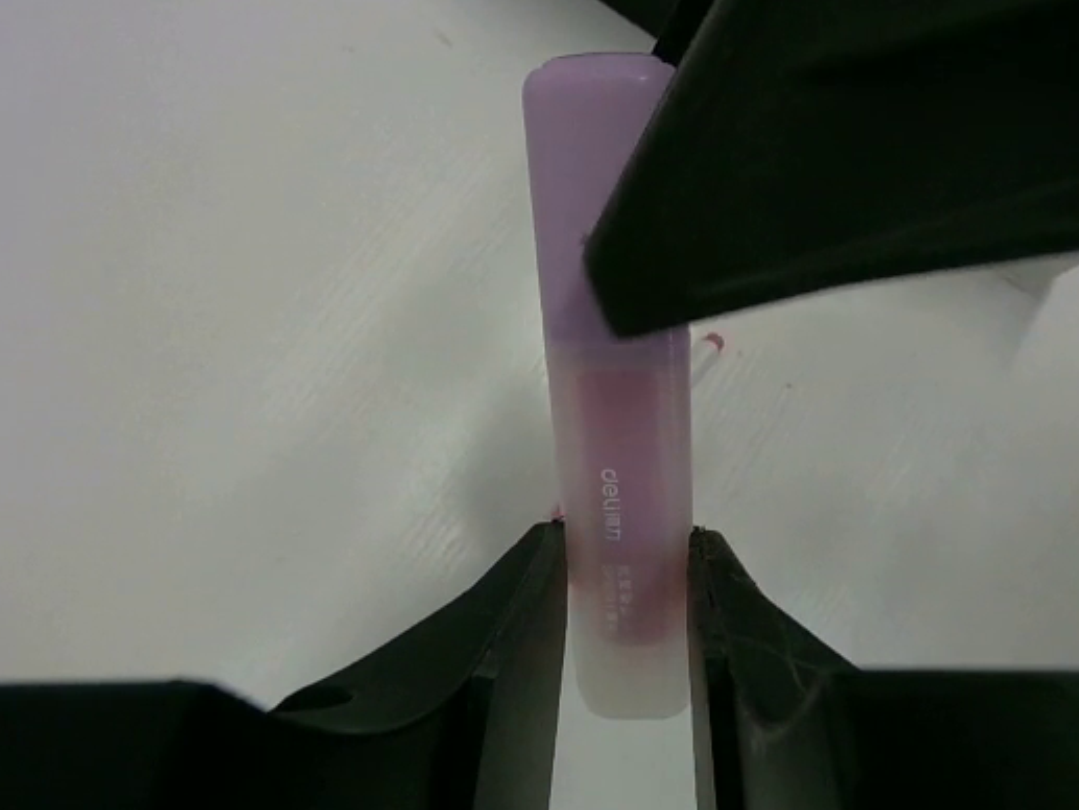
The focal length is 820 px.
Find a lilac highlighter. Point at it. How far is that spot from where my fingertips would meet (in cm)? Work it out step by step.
Where the fingertips would meet: pixel (622, 547), depth ≈ 14.9 cm
Lilac highlighter: pixel (616, 391), depth ≈ 12.9 cm
Ahead = object depth − fingertip depth = 12.9 − 14.9 = -2.0 cm
Right of the fingertips ≈ 0.0 cm
Down from the fingertips ≈ -2.7 cm
Straight-line distance = √(ahead² + right² + down²) = √((-2.0)² + 0.0² + (-2.7)²) = 3.4 cm
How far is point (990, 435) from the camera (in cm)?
44.5
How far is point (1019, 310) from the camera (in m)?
0.464
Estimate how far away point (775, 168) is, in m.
0.084
